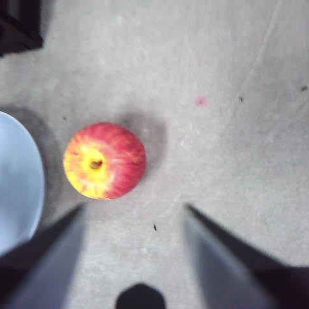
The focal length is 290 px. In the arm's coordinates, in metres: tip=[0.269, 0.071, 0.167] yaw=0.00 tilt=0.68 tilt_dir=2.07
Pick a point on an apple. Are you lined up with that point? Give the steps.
Apple: pixel (105, 160)
Where the gripper would land if it went straight down: (194, 213)
Offset right in the picture ≈ -0.063 m
Offset up in the picture ≈ 0.044 m
Picture right, in the arm's axes = (cos(yaw), sin(yaw)) = (cos(0.00), sin(0.00)) = (1.000, 0.000)
Picture up, in the arm's axes = (-sin(yaw), cos(yaw)) = (0.000, 1.000)
Move = offset right × picture right + offset up × picture up = -0.063 × (1.000, 0.000) + 0.044 × (0.000, 1.000) = (-0.063, 0.044) m
New position = tip + move = (0.269, 0.071) + (-0.063, 0.044) = (0.206, 0.115) m
Length of the move = √((-0.063)² + 0.044²) = 0.077 m
Lined up (within 0.02 m)? 0.077 ≥ 0.02, so no
